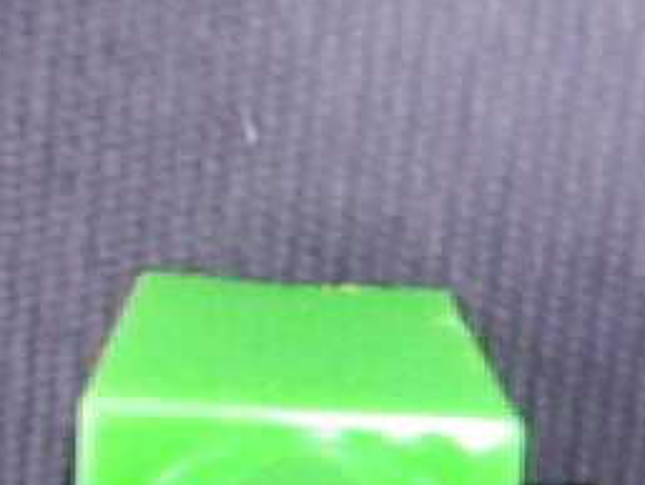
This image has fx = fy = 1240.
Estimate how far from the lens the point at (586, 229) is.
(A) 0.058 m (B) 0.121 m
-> B
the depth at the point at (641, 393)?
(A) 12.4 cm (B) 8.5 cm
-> A
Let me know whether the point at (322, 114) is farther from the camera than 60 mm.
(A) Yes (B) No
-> A
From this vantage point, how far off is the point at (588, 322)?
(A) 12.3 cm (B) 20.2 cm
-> A
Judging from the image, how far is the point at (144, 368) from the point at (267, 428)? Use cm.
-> 1.2 cm
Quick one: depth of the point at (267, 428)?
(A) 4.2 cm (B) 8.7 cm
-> B
